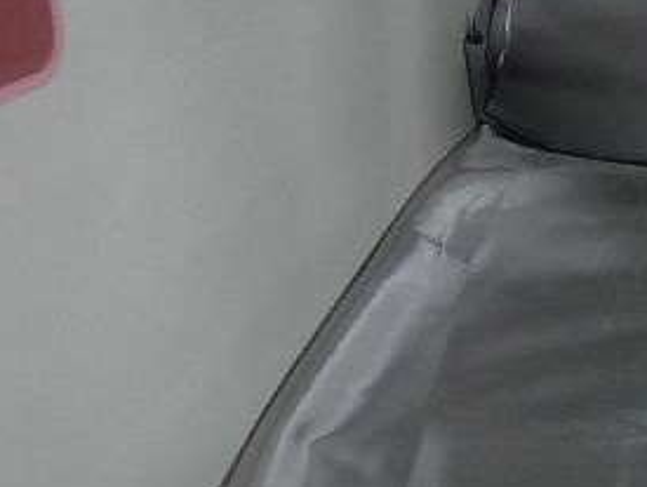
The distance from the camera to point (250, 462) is 70.5 cm.
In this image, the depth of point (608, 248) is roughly 102.3 cm.
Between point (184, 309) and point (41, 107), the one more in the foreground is point (41, 107).
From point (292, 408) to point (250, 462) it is 6.0 cm.
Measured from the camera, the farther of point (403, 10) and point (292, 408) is point (403, 10).
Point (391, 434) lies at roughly 75.5 cm from the camera.
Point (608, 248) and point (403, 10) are 29.3 cm apart.
